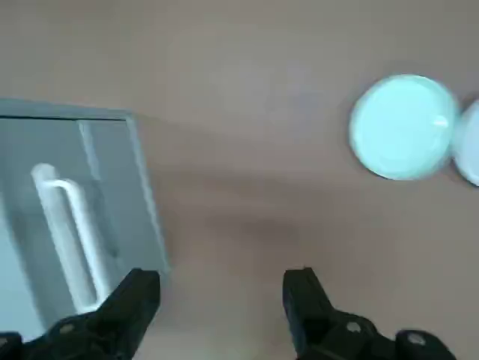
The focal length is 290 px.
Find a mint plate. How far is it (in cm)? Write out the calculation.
Location: (404, 136)
Endpoints: (388, 179), (413, 75)
Size in pixels = sqrt((413 - 388)^2 + (179 - 75)^2) = 107 px
Real size: about 18.9 cm
Distance = focal length * real size / size in pixels = 290 * 18.9 / 107 = 51.2 cm
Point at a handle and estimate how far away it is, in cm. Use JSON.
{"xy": [66, 224], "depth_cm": 34.6}
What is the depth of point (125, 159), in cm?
52.0
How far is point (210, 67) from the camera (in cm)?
53.9
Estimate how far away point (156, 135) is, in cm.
57.1
